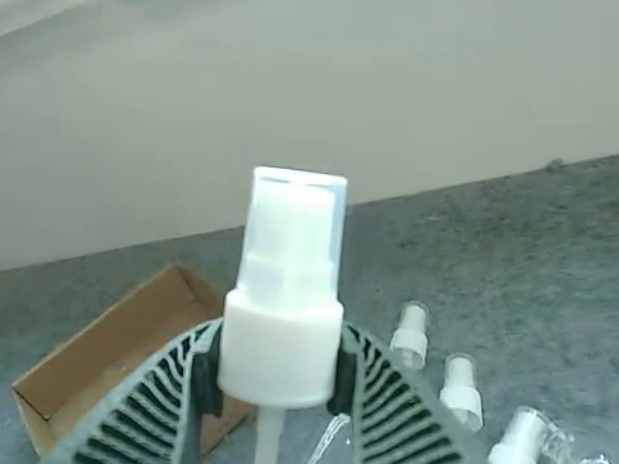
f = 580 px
Q1. In this picture, how far from the camera is the surface at (529, 419)? [mm]
A1. 289mm.

Q2. I'm wondering how far the surface at (88, 65) is from the surface at (547, 222). [mm]
A2. 394mm.

Q3. Checking: how far is the surface at (601, 117) from my camera right now? [mm]
A3. 436mm.

Q4. In this image, which is closer: the surface at (511, 9) or the surface at (244, 77)?
A4. The surface at (511, 9).

Q5. How far off is the surface at (88, 65) from whoever took this picture? [mm]
A5. 499mm.

